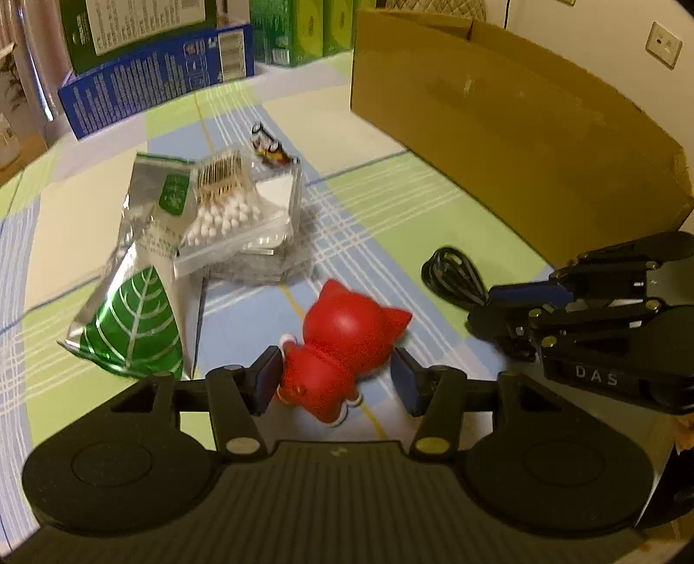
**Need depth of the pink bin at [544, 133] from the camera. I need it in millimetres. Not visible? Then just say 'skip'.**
skip

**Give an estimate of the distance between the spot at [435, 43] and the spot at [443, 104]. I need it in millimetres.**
56

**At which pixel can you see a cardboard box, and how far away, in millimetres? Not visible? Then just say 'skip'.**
[521, 143], 200 millimeters

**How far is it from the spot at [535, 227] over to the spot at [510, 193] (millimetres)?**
34

